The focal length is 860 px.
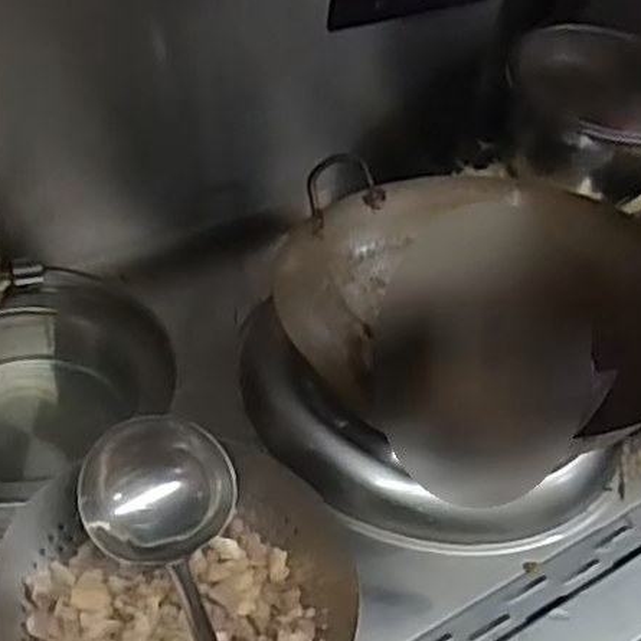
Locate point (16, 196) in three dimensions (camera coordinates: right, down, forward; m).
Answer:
(-0.359, -0.144, 1.023)

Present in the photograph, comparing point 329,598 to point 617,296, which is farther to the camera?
point 617,296

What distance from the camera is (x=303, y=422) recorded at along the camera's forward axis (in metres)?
0.911

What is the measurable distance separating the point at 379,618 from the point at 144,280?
54.0cm

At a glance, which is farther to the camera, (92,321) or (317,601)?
(92,321)

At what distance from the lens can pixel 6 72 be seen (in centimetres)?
98.8

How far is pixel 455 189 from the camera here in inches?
41.46

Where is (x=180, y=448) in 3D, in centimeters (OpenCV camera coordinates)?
(-12.1, 11.1, 73.3)

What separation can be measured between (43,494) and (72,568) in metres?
0.069

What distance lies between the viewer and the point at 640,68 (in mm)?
1188

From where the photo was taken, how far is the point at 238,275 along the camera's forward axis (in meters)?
1.170

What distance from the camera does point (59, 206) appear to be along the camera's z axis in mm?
1054

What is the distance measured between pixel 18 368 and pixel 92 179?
0.276m

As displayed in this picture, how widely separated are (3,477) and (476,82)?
0.828 meters

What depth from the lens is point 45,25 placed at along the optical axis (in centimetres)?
99.8

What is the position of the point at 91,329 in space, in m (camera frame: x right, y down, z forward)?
(-0.240, 0.010, 0.895)

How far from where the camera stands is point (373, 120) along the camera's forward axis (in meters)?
1.363

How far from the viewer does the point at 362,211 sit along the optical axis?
103.1cm

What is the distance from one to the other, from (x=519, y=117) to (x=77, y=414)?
2.134ft

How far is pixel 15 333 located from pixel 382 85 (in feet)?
2.362
